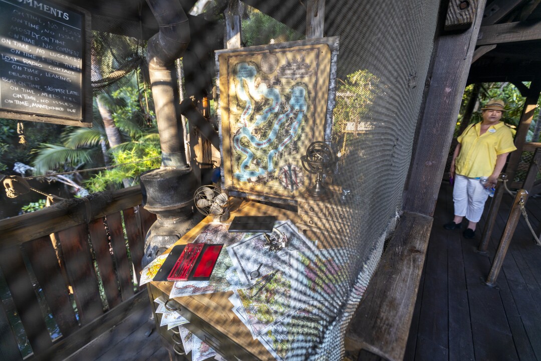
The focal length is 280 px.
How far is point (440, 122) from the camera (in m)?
2.02
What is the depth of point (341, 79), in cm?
165.6
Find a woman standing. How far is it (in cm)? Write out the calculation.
Position in the image: (478, 164)
Opposite edges: (464, 236), (498, 100)
Size in pixels = √((498 - 464)² + (236 - 100)²) = 140 px
Actual size ≈ 157.0 cm
Distance from the camera = focal length · actual size / size in pixels = 280 · 157.0 / 140 = 314.0 cm
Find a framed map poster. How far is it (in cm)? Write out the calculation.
Position in the image: (273, 116)
Opposite edges: (255, 197), (288, 42)
Size in pixels = √((288 - 255)² + (197 - 42)²) = 158 px
Actual size ≈ 101.6 cm
Distance from the camera = focal length · actual size / size in pixels = 280 · 101.6 / 158 = 180.1 cm
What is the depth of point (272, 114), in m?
1.80
